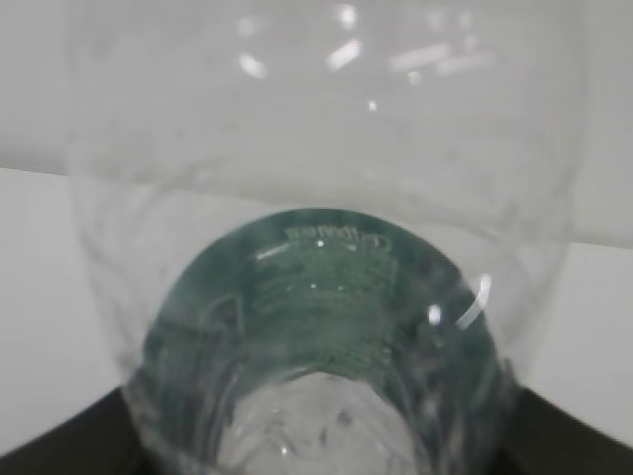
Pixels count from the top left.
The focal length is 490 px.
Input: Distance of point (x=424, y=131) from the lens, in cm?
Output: 37.3 centimetres.
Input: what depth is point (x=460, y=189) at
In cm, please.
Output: 39.3 centimetres.
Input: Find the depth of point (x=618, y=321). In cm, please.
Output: 31.7 centimetres.
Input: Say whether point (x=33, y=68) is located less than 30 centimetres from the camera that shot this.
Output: Nope.
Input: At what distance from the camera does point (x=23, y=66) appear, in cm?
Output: 36.7 centimetres.
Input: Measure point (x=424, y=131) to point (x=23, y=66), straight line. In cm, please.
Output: 30.6 centimetres.
